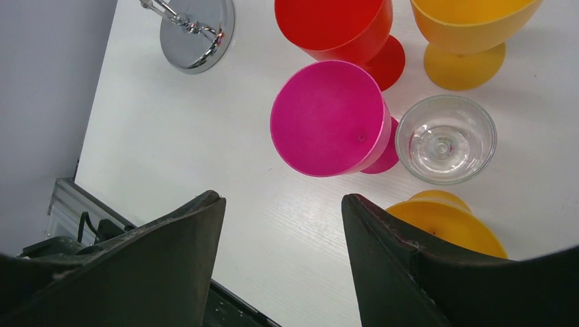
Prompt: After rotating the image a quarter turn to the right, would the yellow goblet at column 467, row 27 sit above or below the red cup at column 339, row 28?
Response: below

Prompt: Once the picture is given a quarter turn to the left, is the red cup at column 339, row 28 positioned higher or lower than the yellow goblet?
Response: lower

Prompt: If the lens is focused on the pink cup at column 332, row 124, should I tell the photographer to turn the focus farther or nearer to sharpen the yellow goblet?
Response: nearer

